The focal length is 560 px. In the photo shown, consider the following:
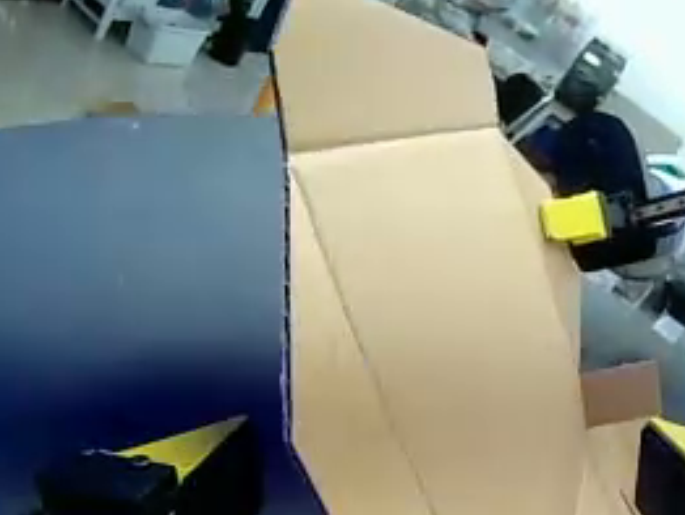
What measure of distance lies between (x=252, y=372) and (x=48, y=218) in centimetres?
16.1

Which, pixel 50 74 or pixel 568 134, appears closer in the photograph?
pixel 568 134

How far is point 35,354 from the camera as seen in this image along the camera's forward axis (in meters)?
0.235

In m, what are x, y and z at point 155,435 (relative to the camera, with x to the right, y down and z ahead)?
(-0.089, 0.081, 0.237)

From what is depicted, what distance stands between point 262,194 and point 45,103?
1873mm

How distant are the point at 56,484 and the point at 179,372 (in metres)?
0.210

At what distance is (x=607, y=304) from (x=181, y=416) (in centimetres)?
61.7

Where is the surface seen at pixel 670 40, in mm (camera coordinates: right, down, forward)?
(2775, -1899, 3897)

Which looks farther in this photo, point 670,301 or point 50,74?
point 50,74

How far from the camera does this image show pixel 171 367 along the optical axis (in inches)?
10.83

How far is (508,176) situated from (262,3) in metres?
3.565

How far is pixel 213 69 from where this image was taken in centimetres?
307.7

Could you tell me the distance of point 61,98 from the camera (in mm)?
1987

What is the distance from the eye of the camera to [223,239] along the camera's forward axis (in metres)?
0.392

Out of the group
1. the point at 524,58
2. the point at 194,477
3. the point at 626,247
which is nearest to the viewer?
the point at 194,477

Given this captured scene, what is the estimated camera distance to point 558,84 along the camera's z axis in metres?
4.057

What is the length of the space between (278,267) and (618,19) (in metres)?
4.855

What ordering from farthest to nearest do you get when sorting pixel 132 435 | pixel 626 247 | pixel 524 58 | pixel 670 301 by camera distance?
pixel 524 58 → pixel 670 301 → pixel 626 247 → pixel 132 435

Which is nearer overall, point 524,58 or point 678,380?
point 678,380

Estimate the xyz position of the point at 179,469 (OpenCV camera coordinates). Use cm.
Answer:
(-2.8, 3.4, 8.3)

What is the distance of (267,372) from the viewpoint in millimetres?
307

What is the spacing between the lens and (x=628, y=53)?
4095mm

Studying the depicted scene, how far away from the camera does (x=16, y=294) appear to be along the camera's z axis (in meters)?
0.256
